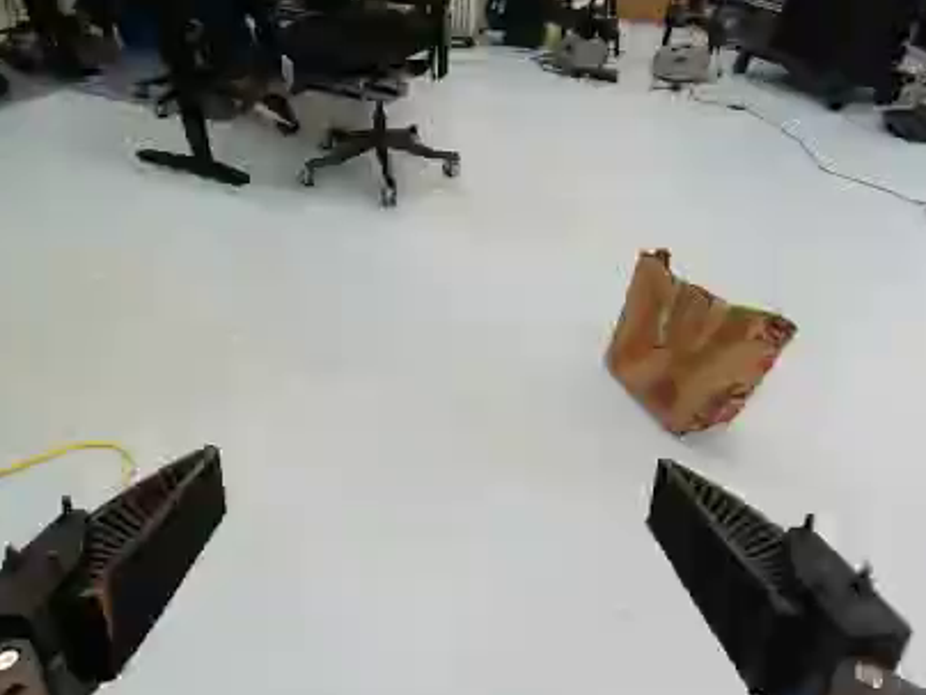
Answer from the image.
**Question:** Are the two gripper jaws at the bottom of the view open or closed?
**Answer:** The gripper jaws are wide open.

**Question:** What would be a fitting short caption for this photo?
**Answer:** Gripper facing a crumpled brown bag

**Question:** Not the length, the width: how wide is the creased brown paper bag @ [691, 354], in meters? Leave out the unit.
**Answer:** 0.3

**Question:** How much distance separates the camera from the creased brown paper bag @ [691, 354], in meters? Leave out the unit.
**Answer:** 1.2

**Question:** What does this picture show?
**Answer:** A black two-jawed gripper points across a pale floor toward a crumpled brown bag, with a wheeled chair base, cables and other equipment in the background.

